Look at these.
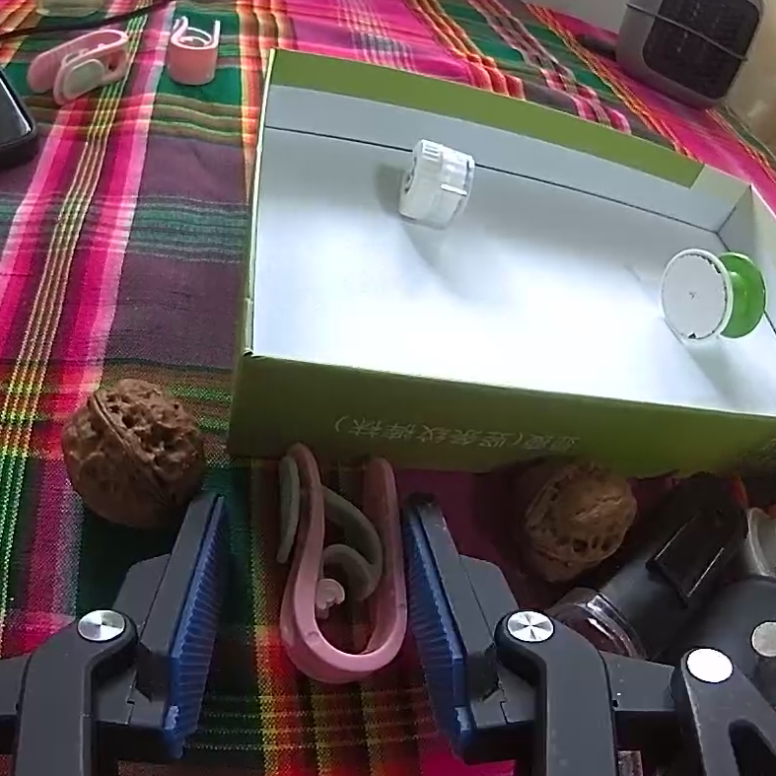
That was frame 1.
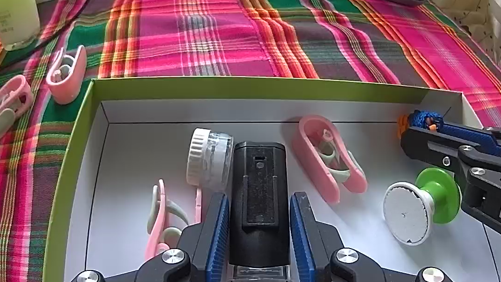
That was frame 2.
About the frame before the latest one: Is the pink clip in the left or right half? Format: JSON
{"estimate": "left"}
